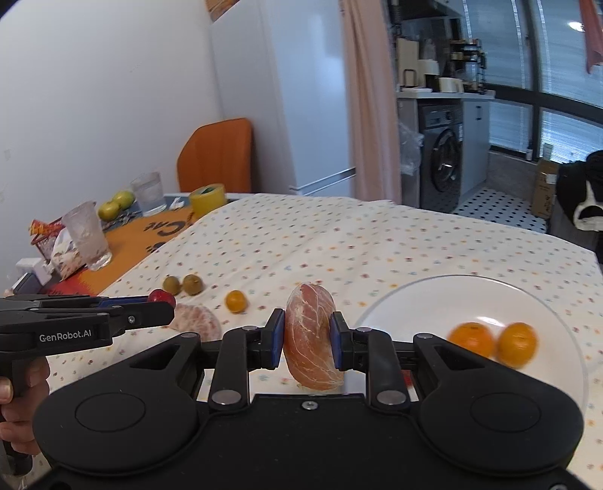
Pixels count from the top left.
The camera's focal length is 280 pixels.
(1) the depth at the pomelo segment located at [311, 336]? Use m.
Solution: Approximately 0.124 m.
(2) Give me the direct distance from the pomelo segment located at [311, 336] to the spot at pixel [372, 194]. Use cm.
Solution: Approximately 120.2 cm.
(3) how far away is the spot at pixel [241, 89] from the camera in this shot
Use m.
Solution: Approximately 1.034 m.
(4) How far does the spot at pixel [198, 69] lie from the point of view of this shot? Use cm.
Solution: Approximately 108.4 cm.
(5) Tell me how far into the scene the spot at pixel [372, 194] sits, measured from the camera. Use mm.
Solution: Approximately 1254 mm.
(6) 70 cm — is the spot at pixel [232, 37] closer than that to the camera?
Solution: No.
